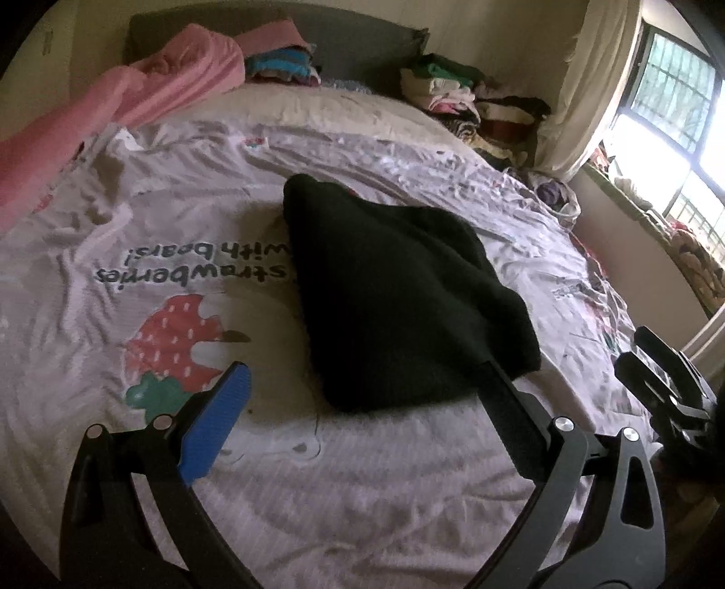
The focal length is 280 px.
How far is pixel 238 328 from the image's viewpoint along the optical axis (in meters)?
0.20

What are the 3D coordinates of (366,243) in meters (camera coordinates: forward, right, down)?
(0.219, 0.003, -0.035)

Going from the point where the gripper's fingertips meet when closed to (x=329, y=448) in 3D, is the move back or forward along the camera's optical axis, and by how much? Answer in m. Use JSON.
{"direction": "forward", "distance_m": 0.026}

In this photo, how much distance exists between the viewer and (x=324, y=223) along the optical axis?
0.23 metres

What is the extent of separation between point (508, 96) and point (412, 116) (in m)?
0.92

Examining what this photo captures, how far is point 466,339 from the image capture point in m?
0.18

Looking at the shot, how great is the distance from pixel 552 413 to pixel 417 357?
7.06 inches

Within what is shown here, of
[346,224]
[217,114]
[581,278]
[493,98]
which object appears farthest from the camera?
[493,98]

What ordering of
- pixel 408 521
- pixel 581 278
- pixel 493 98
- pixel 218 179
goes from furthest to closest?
pixel 493 98 → pixel 581 278 → pixel 218 179 → pixel 408 521

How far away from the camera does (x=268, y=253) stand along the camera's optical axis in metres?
0.26

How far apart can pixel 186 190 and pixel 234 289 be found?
0.18 m

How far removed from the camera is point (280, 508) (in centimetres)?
12.0

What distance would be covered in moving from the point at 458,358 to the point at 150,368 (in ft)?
0.73

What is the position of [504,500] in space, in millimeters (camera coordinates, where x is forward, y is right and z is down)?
(145, 107, 160)

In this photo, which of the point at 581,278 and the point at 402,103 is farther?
the point at 402,103

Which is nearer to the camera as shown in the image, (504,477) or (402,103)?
(504,477)

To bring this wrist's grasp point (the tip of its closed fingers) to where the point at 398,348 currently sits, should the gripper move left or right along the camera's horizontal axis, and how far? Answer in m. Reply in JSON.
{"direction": "right", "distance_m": 0.021}

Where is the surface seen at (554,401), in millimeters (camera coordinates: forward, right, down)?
(216, 193, 113)

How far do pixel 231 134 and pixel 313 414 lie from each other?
0.50 metres

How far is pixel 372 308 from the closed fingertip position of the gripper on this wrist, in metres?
0.05

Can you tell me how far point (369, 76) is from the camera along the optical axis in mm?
1509

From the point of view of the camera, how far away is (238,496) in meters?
0.12

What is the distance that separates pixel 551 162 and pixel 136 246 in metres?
2.00

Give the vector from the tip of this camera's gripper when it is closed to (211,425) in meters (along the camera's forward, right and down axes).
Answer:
(-0.058, -0.049, 0.010)

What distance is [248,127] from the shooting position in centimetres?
50.8

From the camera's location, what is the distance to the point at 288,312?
225 mm
